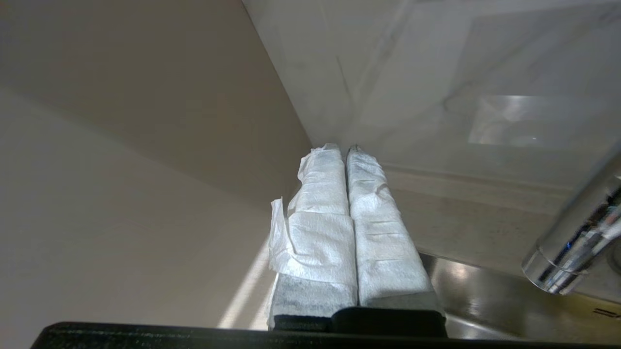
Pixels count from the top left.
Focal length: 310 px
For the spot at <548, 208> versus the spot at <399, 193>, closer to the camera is the spot at <548, 208>.
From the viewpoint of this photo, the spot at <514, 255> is 389 mm away.
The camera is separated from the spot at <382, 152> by 504 mm.
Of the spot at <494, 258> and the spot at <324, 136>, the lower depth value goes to the spot at <494, 258>.
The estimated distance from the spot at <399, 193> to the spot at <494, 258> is 165 mm.
